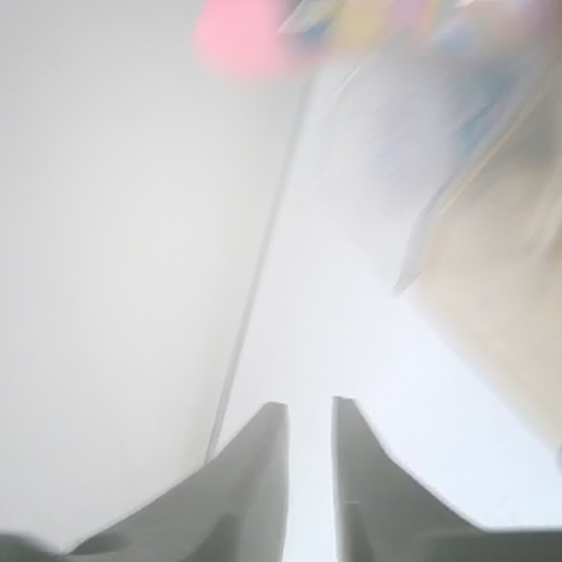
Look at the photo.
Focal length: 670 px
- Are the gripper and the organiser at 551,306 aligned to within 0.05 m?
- No
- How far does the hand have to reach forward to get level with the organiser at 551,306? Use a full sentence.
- The forward distance from the fingertips along the gripper's pointing direction to the organiser at 551,306 is 0.103 m.
